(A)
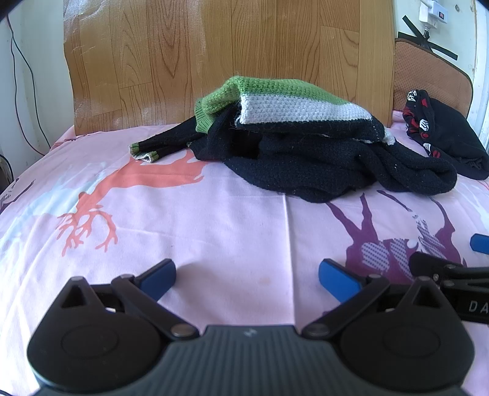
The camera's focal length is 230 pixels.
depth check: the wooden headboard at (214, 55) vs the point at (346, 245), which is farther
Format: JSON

{"value": "wooden headboard at (214, 55)"}

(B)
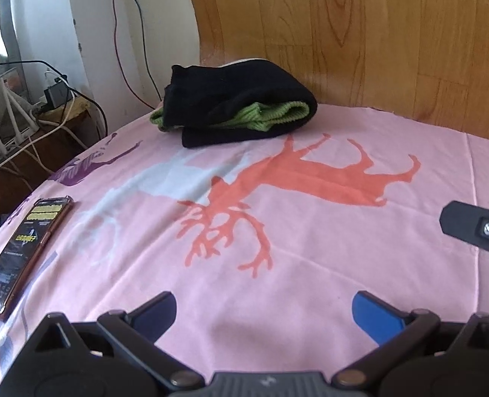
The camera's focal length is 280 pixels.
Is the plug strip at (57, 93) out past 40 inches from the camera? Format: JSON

{"value": false}

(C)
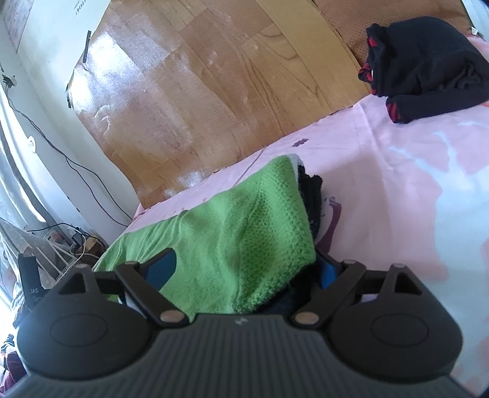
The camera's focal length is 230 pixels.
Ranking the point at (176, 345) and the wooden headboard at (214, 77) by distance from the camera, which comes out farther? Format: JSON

{"value": "wooden headboard at (214, 77)"}

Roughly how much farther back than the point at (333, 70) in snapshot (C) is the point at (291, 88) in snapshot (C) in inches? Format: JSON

{"value_in": 2.0}

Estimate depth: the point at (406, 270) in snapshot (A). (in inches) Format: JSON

{"value_in": 5.9}

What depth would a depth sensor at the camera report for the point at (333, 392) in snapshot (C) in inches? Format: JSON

{"value_in": 1.3}

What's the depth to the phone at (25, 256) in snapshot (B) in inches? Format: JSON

{"value_in": 8.1}

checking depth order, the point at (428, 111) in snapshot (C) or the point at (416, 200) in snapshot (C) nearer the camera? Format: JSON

{"value": "point at (416, 200) in snapshot (C)"}

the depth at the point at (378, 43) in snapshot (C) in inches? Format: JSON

{"value_in": 8.8}

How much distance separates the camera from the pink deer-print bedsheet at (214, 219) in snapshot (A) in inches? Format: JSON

{"value_in": 7.7}

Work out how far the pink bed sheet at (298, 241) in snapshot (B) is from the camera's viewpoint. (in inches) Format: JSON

{"value_in": 7.4}

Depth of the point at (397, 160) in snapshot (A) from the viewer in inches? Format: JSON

{"value_in": 8.5}

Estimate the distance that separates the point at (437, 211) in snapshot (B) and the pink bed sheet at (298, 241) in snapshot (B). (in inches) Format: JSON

{"value_in": 4.9}

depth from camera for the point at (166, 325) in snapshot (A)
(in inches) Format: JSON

{"value_in": 2.4}

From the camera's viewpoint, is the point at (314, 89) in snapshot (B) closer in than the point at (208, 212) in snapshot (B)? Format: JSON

{"value": false}

